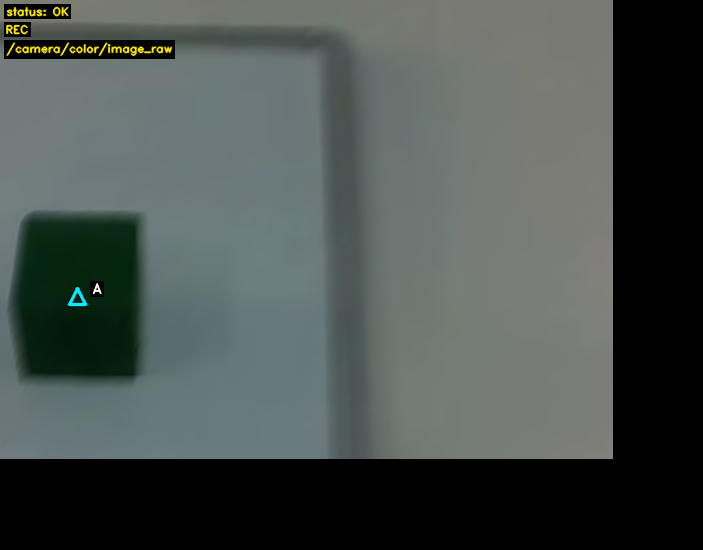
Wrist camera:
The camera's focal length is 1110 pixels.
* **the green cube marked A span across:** 2.0 inches
